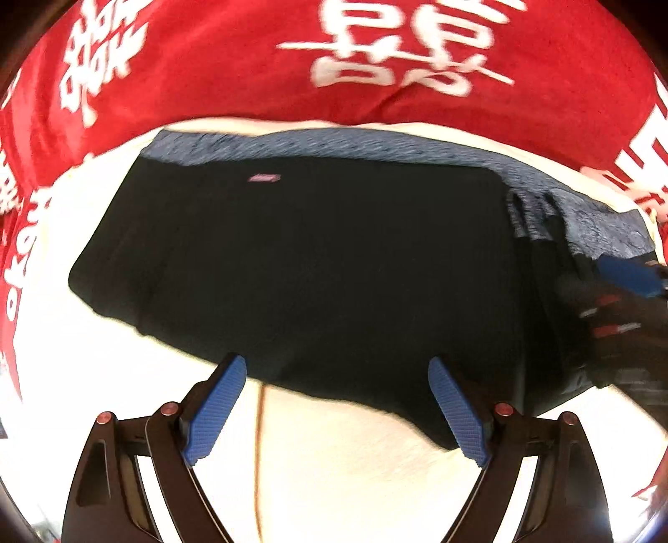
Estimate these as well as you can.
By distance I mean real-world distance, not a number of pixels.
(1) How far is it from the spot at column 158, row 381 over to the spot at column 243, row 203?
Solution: 15.9cm
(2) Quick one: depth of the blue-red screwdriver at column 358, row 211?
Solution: No blue-red screwdriver in view
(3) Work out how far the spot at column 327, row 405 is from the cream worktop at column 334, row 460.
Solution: 4.2cm
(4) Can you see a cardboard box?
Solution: No
